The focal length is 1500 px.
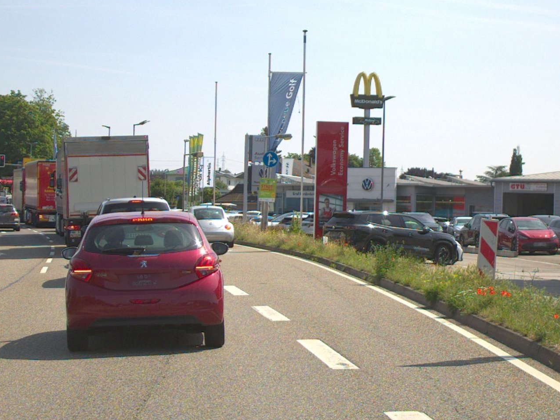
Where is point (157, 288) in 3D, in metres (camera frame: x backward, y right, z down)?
(-15.34, -1.25, 0.79)

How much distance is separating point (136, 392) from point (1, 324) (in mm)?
8136

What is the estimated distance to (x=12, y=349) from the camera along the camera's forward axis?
1647 cm

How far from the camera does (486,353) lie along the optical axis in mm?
15185

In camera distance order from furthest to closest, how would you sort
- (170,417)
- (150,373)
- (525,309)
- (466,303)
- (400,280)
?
(400,280)
(466,303)
(525,309)
(150,373)
(170,417)

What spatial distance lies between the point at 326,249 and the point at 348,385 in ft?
95.4

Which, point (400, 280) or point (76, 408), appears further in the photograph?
point (400, 280)

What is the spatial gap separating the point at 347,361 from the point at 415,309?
7151 mm

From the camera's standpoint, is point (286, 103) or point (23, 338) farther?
point (286, 103)

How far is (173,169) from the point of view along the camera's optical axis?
4652 cm

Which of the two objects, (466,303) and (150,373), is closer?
(150,373)

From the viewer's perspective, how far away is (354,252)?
37.9 meters

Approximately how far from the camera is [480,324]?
1862 centimetres

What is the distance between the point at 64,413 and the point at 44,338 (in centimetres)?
666

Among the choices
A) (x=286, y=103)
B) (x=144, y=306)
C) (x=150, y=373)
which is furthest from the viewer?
(x=286, y=103)

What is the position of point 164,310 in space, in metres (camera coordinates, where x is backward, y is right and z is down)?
(-15.28, -1.18, 1.02)

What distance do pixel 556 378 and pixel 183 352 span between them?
441 cm

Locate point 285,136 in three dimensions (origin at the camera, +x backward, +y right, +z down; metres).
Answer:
(-62.70, 0.23, -3.05)

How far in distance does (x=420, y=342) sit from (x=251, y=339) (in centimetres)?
197

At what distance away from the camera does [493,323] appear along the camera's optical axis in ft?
58.4

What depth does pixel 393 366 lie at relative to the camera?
554 inches

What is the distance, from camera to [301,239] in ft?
159

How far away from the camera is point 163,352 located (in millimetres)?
15736
